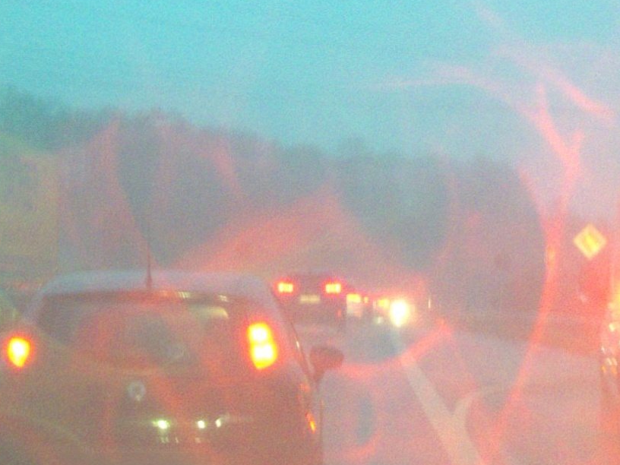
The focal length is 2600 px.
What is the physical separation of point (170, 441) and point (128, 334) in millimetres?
490

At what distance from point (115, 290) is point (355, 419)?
1.17 meters

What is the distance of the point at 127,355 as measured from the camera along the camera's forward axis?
36.5 feet

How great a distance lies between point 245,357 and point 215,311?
1.22ft

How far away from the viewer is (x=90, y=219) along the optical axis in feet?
36.3

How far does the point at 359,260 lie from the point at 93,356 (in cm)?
4980

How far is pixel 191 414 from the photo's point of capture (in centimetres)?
1113

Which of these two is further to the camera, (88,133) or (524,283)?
(524,283)

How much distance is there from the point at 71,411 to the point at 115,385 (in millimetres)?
220

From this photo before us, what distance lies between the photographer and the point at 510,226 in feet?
196

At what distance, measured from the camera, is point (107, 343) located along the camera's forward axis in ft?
36.5

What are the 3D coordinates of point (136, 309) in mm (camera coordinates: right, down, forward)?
(-747, 329, 11179)

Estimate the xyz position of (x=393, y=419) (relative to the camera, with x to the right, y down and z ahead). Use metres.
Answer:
(0.36, 0.79, 11.13)

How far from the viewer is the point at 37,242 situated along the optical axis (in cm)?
1119

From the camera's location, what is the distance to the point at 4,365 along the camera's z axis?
37.7ft

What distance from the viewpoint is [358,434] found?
1106 cm

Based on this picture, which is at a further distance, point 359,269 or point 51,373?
point 359,269

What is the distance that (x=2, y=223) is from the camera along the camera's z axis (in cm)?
1121

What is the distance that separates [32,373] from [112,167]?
37.0 inches

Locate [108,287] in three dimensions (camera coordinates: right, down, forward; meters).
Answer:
(-0.86, 0.23, 11.12)

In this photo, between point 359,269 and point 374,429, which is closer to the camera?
point 374,429
